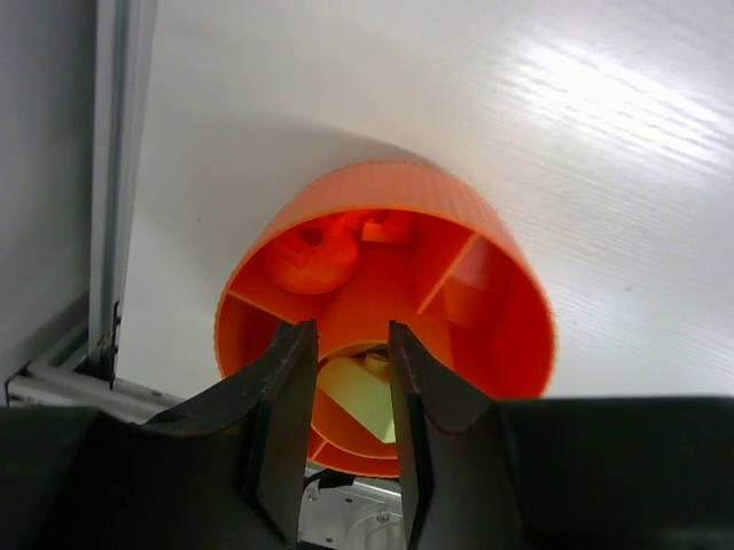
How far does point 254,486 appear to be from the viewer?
0.218ft

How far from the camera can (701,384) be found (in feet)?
0.996

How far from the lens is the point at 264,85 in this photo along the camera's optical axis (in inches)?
9.20

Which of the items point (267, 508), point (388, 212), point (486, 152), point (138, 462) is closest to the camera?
point (138, 462)

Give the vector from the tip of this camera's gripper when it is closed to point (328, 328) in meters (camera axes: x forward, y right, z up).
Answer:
(0.029, -0.010, -0.002)

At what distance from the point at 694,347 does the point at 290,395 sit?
30.1 centimetres

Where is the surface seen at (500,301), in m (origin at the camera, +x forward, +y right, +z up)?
(0.252, 0.072, -0.015)

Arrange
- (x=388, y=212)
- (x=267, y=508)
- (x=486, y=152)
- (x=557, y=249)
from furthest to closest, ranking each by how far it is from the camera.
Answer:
1. (x=557, y=249)
2. (x=486, y=152)
3. (x=388, y=212)
4. (x=267, y=508)

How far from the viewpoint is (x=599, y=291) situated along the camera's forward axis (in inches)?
10.88

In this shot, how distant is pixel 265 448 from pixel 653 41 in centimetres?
24.9

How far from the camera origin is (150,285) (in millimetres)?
299

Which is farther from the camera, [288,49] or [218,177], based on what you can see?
[218,177]

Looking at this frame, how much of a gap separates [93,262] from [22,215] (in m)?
0.055

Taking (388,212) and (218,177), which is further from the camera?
(218,177)

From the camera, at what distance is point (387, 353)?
181 millimetres

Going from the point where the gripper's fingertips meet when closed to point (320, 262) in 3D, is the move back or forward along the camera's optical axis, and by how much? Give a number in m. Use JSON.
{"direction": "forward", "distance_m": 0.051}

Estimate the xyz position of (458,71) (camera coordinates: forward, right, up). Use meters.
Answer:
(0.224, 0.043, 0.102)

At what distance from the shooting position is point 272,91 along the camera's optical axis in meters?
0.235

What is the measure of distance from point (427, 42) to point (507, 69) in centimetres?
4.2

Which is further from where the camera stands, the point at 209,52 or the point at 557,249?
the point at 557,249

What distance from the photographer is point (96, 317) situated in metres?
0.368

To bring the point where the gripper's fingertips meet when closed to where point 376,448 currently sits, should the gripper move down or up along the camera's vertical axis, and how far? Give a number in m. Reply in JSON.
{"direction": "down", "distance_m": 0.057}

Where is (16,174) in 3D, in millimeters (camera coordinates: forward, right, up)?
(293, -233, 66)

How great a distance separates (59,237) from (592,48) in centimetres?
39.0

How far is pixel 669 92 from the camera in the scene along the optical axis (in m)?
0.222

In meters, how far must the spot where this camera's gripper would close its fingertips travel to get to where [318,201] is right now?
0.057

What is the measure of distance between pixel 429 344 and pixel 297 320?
0.055 metres
